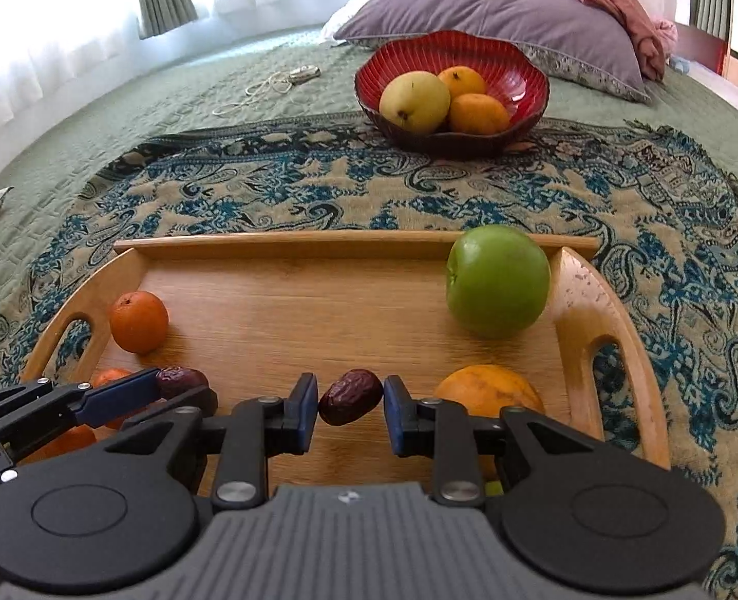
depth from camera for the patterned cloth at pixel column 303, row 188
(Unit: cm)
33 centimetres

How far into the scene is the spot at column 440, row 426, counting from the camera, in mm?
85 millimetres

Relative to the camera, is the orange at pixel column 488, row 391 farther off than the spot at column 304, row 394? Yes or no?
yes

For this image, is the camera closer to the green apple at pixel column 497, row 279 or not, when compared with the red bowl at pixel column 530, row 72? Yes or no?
yes

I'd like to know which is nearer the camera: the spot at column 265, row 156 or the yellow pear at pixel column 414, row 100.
the yellow pear at pixel column 414, row 100

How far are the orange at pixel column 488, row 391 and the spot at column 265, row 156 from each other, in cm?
35 centimetres

